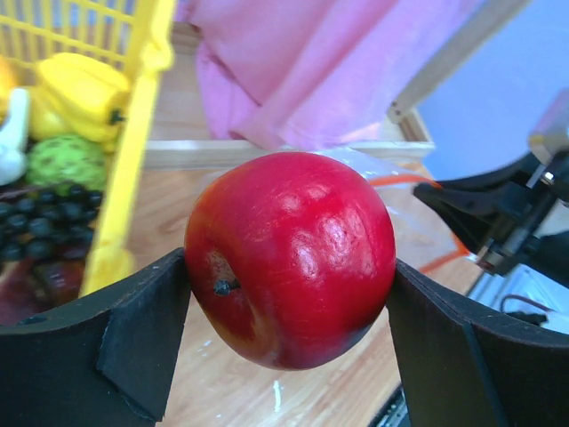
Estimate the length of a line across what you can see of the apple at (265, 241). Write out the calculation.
Real size ≈ 7.3 cm
Opposite edges: (190, 214), (389, 288)
Size in pixels = √((389 - 190)² + (288 - 214)²) = 212 px
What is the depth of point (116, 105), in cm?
36.3
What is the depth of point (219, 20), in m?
0.495
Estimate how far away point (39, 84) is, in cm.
36.2
